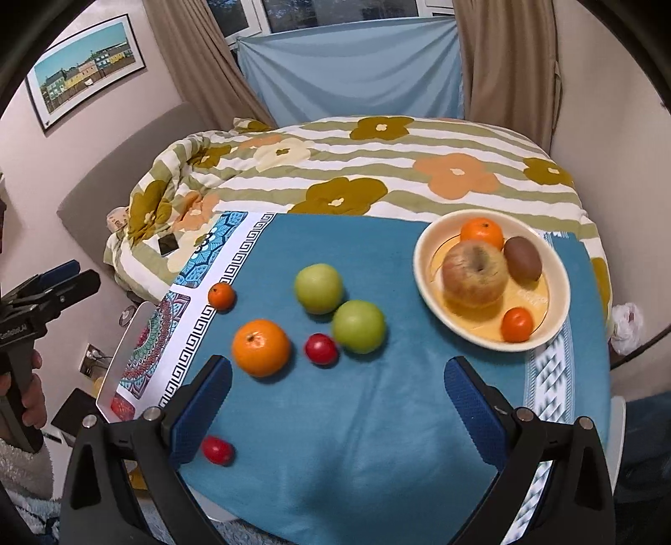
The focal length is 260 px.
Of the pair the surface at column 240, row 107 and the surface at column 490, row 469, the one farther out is the surface at column 240, row 107.
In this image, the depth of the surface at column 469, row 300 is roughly 8.8 inches.
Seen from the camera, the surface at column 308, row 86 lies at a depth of 47.4 inches.
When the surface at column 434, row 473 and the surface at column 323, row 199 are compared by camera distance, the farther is the surface at column 323, row 199.
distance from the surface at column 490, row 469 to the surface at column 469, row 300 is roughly 6.7 inches
